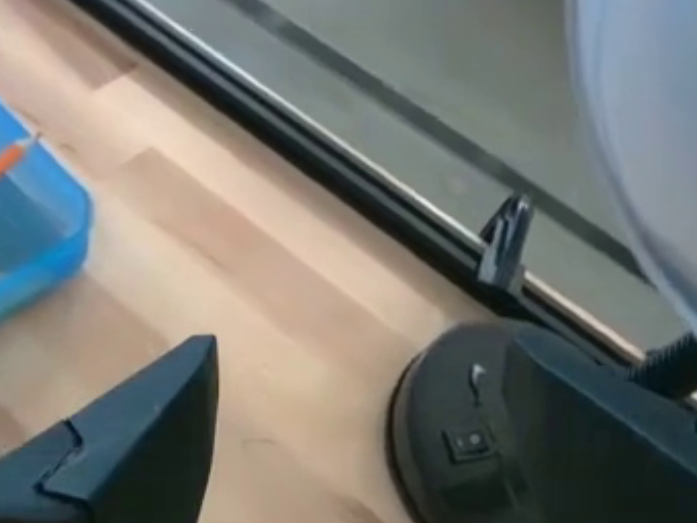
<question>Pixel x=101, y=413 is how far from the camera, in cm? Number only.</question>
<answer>7.4</answer>
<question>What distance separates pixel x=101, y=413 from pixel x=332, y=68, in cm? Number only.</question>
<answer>198.0</answer>
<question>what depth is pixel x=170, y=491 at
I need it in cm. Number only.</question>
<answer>7.7</answer>
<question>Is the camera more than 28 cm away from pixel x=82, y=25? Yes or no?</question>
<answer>Yes</answer>
